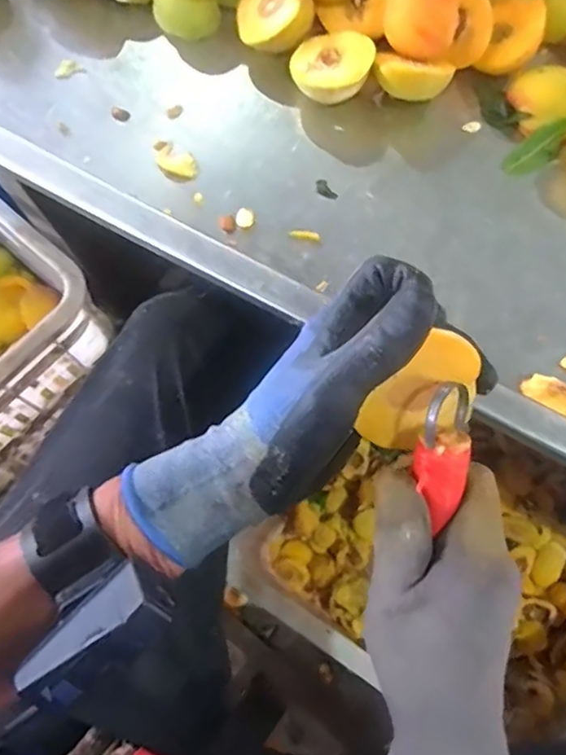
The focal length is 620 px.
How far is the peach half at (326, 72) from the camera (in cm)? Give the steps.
Edges: (288, 64), (373, 64)
Actual span ≈ 6.6 cm
Apparent span = 373 - 288 = 85 px
Depth = focal length × actual span / apparent span = 620 × 6.6 / 85 = 48.1 cm
